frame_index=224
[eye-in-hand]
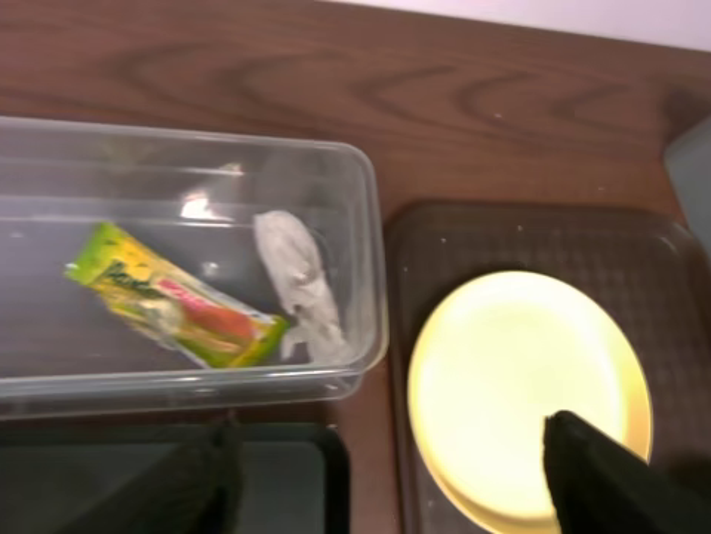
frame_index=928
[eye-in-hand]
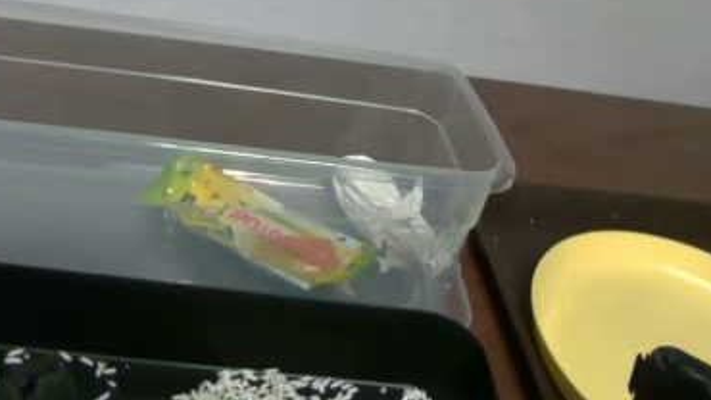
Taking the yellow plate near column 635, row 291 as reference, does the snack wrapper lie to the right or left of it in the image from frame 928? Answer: Left.
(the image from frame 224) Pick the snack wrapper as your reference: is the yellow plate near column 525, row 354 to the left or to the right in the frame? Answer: Right.
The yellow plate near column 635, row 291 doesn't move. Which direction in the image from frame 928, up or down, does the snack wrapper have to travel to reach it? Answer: Down.
